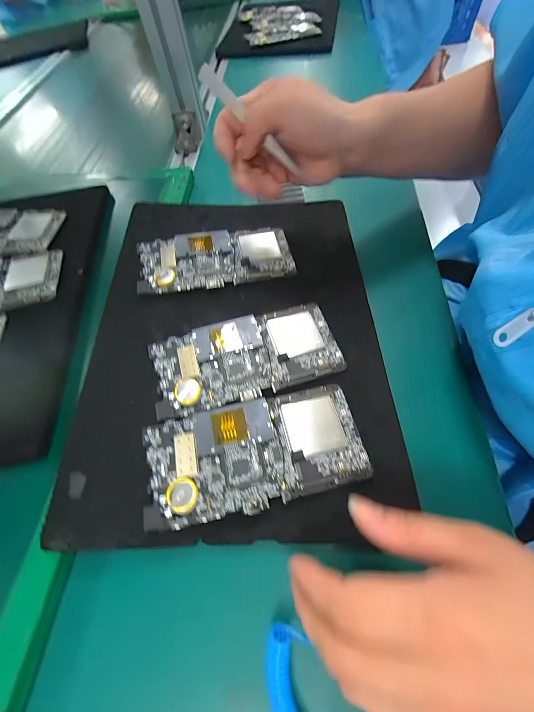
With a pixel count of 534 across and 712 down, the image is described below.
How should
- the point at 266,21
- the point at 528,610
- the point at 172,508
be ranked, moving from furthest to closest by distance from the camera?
the point at 266,21 > the point at 172,508 > the point at 528,610

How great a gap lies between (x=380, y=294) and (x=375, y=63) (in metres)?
0.906

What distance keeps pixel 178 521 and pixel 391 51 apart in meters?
1.232

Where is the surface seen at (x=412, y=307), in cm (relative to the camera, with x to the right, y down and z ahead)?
(15.5, -5.1, 31.5)

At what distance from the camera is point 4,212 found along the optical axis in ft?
1.138

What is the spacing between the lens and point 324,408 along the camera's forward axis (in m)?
0.228

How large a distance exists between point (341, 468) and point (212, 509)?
0.301 feet

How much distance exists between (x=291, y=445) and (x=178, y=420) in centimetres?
8.8

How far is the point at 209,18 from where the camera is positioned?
78.2 cm

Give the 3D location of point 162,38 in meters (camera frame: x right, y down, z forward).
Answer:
(-0.130, -0.397, 0.370)

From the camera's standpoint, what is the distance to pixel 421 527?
5.85 inches

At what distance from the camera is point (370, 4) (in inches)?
29.67

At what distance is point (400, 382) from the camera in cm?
30.7

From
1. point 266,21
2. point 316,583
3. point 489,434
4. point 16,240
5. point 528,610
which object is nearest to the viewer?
point 528,610

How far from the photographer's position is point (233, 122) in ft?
0.806

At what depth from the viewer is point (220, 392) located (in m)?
0.237

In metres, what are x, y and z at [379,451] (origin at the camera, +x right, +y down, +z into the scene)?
(0.089, 0.076, 0.233)

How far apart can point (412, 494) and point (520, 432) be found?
0.260ft

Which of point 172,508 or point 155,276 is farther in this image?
point 155,276

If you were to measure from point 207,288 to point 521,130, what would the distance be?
258mm

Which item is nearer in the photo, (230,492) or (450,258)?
(230,492)

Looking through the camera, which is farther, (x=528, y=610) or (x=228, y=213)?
(x=228, y=213)

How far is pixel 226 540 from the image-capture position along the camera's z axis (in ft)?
0.648
